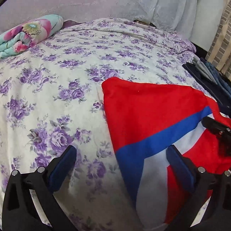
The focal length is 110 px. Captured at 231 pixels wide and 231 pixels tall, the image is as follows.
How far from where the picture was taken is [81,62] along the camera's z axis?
0.704 ft

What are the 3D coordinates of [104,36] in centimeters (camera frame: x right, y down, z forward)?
(-5.8, -39.5, 43.8)

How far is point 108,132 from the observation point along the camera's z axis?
0.118m

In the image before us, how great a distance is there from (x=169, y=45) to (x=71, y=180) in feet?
2.521

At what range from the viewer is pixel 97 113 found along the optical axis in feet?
0.431

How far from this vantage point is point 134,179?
0.271 ft

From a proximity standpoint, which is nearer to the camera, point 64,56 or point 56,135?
point 56,135

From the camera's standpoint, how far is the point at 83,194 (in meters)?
0.072

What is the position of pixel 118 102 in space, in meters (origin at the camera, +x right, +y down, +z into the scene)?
(0.003, -0.015, 0.130)

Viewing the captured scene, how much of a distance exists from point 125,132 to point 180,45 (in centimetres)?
83.0

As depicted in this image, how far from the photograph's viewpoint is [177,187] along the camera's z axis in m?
0.071

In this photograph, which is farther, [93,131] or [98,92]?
[98,92]

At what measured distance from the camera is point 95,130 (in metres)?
0.116

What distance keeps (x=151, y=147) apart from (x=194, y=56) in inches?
22.31

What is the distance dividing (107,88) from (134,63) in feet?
0.526

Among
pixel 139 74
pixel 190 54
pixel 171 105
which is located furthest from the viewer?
pixel 190 54

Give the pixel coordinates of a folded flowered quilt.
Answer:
(22, 37)

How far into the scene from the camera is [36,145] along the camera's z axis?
0.088m

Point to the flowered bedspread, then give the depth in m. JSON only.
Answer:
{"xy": [51, 88], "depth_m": 0.143}
